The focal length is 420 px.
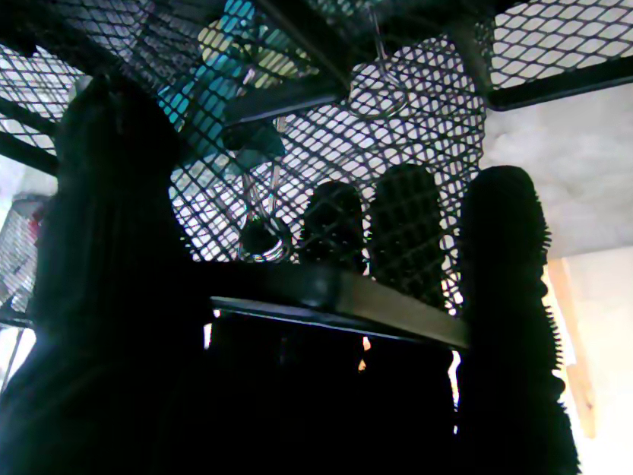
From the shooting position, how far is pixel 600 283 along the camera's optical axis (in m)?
0.300

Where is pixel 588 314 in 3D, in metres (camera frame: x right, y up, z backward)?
(0.195, -0.055, -0.296)

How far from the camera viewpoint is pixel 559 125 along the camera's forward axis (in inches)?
7.24

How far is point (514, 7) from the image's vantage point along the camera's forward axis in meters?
0.133

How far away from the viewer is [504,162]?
0.214 m

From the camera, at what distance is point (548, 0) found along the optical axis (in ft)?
0.425

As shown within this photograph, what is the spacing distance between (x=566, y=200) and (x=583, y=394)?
0.428 feet

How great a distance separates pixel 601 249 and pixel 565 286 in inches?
1.46

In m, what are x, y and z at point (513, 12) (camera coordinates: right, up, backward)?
(0.065, 0.074, -0.135)

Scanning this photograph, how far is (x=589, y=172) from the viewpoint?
0.215 m

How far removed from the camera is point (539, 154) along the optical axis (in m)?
0.206

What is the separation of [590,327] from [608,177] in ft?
0.410

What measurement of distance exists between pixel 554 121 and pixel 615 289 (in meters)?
0.174

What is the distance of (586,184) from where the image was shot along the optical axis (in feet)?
0.743

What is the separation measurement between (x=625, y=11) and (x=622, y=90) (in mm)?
41

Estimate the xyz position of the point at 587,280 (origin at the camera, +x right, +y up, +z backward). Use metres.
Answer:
(0.202, -0.032, -0.308)

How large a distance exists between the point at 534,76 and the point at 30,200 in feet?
1.225

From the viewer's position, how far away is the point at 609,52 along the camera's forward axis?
145 millimetres
